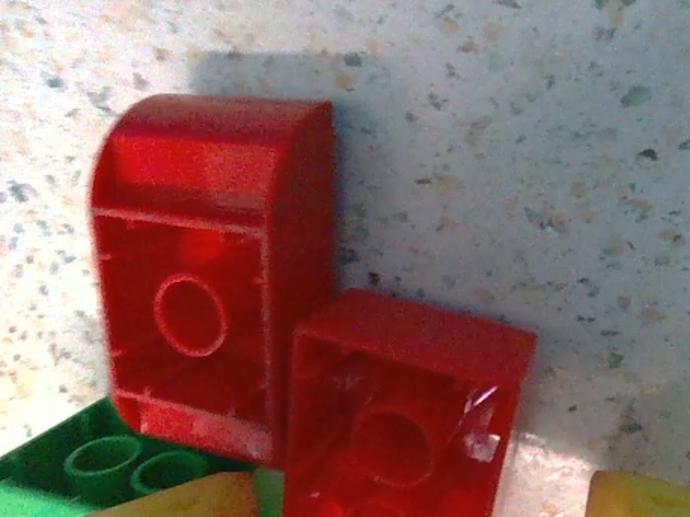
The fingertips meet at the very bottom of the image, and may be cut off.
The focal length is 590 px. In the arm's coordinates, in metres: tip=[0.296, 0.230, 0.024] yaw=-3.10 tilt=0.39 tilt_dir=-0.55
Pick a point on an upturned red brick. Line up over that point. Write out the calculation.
Upturned red brick: at (403, 474)
Going straight down, the gripper lands at: (420, 502)
Offset right in the image ~ -0.001 m
Offset up in the image ~ 0.008 m
Image right, in the arm's axes = (cos(yaw), sin(yaw)) = (cos(-3.10), sin(-3.10)) = (-0.999, -0.042)
Image up, in the arm's axes = (-sin(yaw), cos(yaw)) = (0.042, -0.999)
Move = offset right * image right + offset up * image up = -0.001 * (-0.999, -0.042) + 0.008 * (0.042, -0.999) = (0.001, -0.008) m
New position = tip + move = (0.296, 0.230) + (0.001, -0.008) = (0.297, 0.222) m
Length of the move = sqrt(0.001**2 + (-0.008)**2) = 0.008 m
Lined up before the move (within 0.02 m)? 0.008 < 0.02, so yes
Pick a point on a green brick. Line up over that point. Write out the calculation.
Green brick: at (64, 481)
Going straight down, the gripper lands at: (420, 502)
Offset right in the image ~ -0.071 m
Offset up in the image ~ -0.008 m, after correcting for the viewing angle (in raw pixels, the point is above the landing spot)
Image right, in the arm's axes = (cos(yaw), sin(yaw)) = (cos(-3.10), sin(-3.10)) = (-0.999, -0.042)
Image up, in the arm's axes = (-sin(yaw), cos(yaw)) = (0.042, -0.999)
Move = offset right * image right + offset up * image up = -0.071 * (-0.999, -0.042) + (-0.008) * (0.042, -0.999) = (0.071, 0.011) m
New position = tip + move = (0.296, 0.230) + (0.071, 0.011) = (0.367, 0.241) m
Length of the move = sqrt(0.071**2 + 0.011**2) = 0.072 m
Lined up before the move (within 0.02 m)? 0.072 >= 0.02, so no
